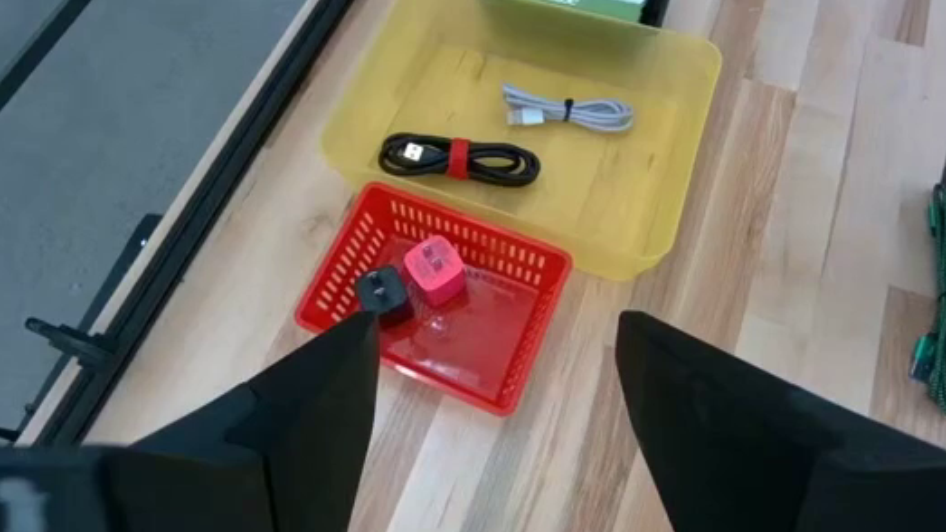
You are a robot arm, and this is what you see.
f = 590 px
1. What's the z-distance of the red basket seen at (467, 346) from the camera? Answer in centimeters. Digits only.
41.7
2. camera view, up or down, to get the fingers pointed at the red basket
down
